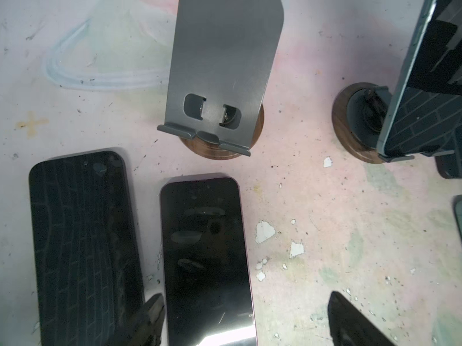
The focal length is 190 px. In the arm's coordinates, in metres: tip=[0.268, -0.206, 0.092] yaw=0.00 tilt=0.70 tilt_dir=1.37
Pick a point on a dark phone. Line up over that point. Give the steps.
Dark phone: pixel (209, 298)
Going straight down, the gripper lands at: (227, 271)
Error right in the image: about -0.015 m
Error up in the image: about -0.020 m
Image right, in the arm's axes = (cos(yaw), sin(yaw)) = (cos(0.00), sin(0.00)) = (1.000, 0.000)
Image up, in the arm's axes = (-sin(yaw), cos(yaw)) = (0.000, 1.000)
Move = error right * image right + error up * image up = -0.015 * (1.000, 0.000) + (-0.020) * (0.000, 1.000) = (-0.015, -0.020) m
Goal = tip + move = (0.268, -0.206) + (-0.015, -0.020) = (0.253, -0.226) m
Length of the move = sqrt((-0.015)^2 + (-0.020)^2) = 0.025 m
Lined up before the move (within 0.02 m)? 0.025 >= 0.02, so no
